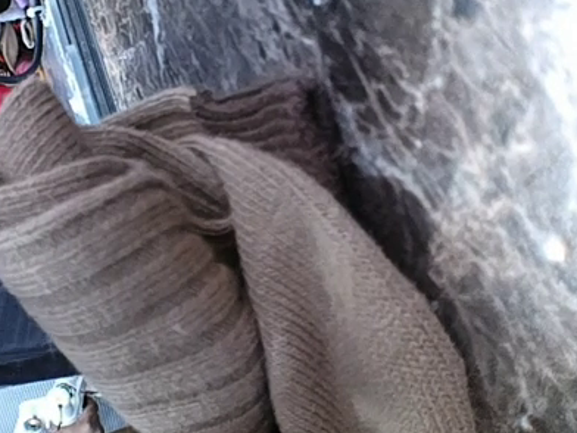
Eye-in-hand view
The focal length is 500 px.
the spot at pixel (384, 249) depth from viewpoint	61 mm.
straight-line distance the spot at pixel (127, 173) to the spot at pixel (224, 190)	12 mm.
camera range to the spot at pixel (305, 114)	64 mm.
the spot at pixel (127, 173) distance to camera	56 mm.
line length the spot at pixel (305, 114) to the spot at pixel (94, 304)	35 mm.
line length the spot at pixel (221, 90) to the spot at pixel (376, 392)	58 mm.
